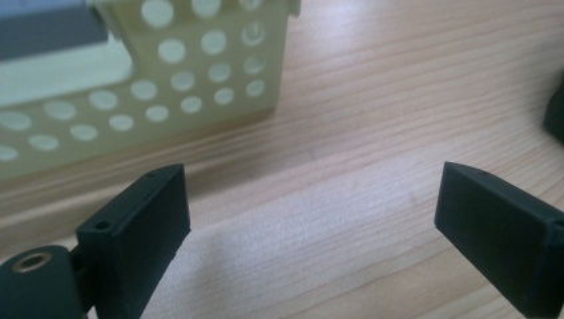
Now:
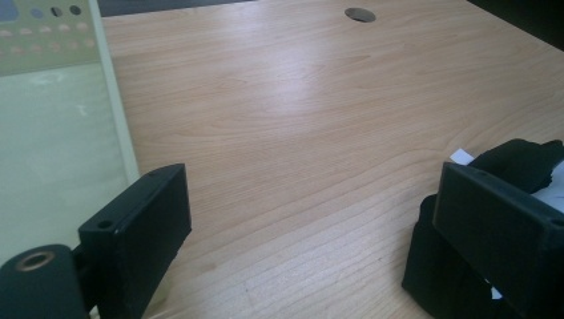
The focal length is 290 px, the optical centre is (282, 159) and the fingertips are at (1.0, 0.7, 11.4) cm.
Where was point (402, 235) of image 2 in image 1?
[538, 82]
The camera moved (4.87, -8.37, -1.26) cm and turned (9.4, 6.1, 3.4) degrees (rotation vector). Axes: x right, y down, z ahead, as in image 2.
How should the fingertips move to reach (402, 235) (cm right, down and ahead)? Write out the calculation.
In image 1: (538, 82)
Lens distortion: small
With the camera's turn undone = (538, 82) rotated by (-9.4, -6.1, -3.4) degrees = (478, 123)
Disparity in y = 123 − 235 = -112 px
Pixels from centre = 123 − 159 = -36 px
Depth = (focal length × move down − pixels from centre × move ahead) ÷ disparity = (290 × (-8.37) − (-36) × (-1.26)) ÷ (-112) = (-2427.3 − 45.36) ÷ (-112) = -2472.66 ÷ (-112) = 22.1 cm
Right of the camera = (x − centre x) × depth ÷ focal length = (402 − 282) × 22.1 ÷ 290 = 9.1 cm
Down from the camera = (y − centre y) × depth ÷ focal length = (235 − 159) × 22.1 ÷ 290 = 5.8 cm
Offset = (right, down, depth) − fingertips = (9.1, 5.8, 22.1) − (1.0, 0.7, 11.4) = (8.1, 5.1, 10.7) cm
Between the fingers? no
